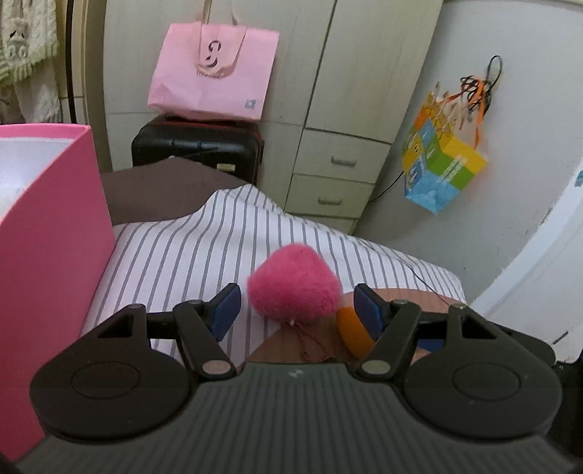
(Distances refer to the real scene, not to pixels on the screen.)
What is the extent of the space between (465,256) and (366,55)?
0.645 meters

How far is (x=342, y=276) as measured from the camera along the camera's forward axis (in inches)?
9.35

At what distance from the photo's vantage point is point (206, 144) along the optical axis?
63.8 cm

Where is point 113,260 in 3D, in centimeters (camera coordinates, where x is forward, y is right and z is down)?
(18.9, -14.9, 3.0)

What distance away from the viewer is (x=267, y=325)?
0.614ft

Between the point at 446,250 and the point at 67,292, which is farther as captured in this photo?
the point at 446,250

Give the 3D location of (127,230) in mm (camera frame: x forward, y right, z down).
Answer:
(215, -152, 5)

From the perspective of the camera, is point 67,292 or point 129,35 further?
point 129,35

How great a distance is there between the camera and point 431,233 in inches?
27.01

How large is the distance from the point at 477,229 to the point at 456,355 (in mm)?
578

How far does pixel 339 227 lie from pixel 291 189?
313 millimetres

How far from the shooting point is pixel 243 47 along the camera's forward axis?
58.2cm

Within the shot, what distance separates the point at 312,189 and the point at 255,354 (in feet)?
3.013

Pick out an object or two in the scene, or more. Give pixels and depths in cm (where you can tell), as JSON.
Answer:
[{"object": "pink pompom", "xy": [293, 294], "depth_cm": 17.8}, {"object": "pink box", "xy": [55, 233]}]

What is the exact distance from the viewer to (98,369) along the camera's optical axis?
0.162 feet

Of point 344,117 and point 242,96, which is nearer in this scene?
point 242,96

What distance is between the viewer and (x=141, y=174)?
0.335 metres

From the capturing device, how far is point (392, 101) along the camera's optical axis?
0.820 metres
